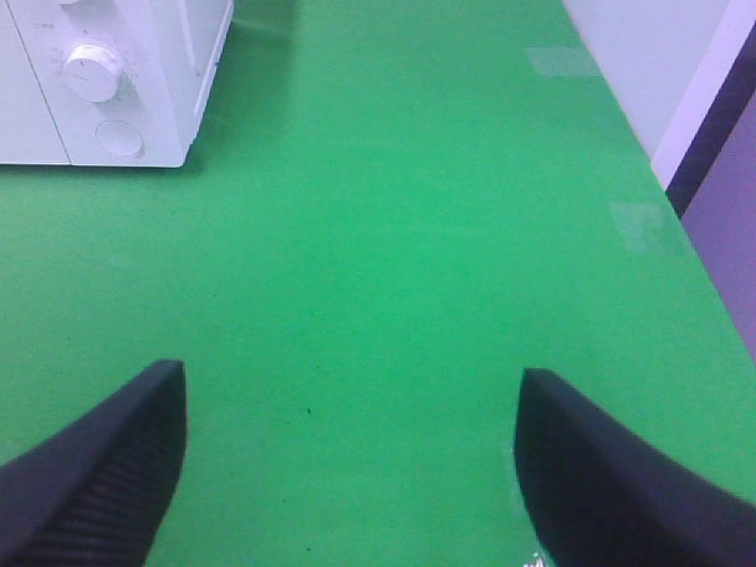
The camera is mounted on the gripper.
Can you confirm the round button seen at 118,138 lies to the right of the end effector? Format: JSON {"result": false}
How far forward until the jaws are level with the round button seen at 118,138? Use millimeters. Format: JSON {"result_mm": 389}
